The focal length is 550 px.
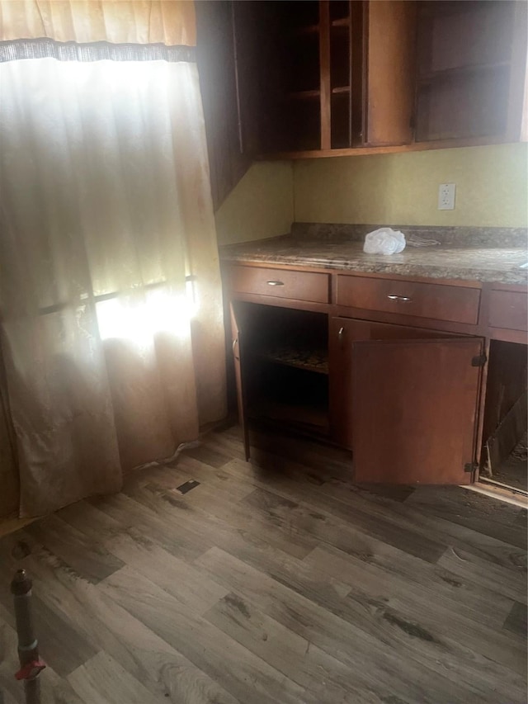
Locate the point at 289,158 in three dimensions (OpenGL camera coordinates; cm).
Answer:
(12, 91, -259)

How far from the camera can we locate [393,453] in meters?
2.17

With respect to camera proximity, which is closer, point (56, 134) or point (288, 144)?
point (56, 134)

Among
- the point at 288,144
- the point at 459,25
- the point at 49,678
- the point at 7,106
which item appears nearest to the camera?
the point at 49,678

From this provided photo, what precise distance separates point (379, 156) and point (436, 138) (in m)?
0.31

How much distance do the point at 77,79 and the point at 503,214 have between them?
179 cm

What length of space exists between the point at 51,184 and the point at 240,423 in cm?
139

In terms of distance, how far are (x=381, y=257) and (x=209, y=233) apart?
2.58 ft

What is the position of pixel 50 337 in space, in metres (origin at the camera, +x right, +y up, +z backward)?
(-0.79, 0.06, -2.04)

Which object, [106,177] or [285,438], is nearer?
[106,177]

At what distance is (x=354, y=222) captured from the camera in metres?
2.83

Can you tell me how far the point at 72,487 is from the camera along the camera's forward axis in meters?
2.22

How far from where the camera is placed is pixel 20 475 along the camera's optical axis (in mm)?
2096

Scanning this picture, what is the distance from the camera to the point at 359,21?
2152mm

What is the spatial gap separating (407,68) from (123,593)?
2312mm

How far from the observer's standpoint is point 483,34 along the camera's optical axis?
2.20 metres

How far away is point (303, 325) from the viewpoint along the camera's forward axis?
297 centimetres

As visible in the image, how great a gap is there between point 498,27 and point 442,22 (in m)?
0.23

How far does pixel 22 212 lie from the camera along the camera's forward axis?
6.21ft

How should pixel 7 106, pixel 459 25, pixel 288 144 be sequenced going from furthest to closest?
pixel 288 144
pixel 459 25
pixel 7 106

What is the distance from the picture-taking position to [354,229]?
9.26ft

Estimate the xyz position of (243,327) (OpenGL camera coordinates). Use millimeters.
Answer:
(-96, 117, -2596)

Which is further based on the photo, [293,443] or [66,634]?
[293,443]
